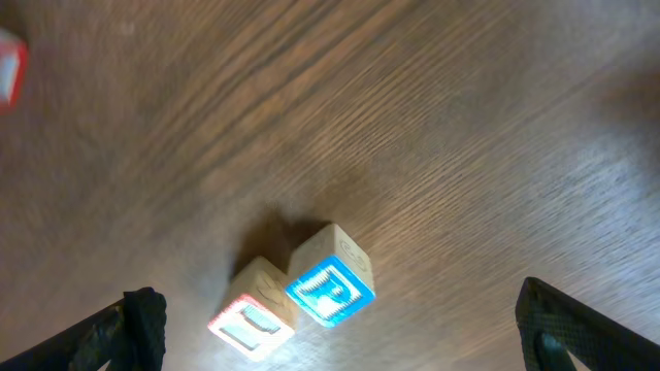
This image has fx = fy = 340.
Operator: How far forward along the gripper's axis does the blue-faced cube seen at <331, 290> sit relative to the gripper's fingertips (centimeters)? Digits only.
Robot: 4.1
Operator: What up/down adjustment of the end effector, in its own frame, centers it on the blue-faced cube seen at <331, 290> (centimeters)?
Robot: down 3.3
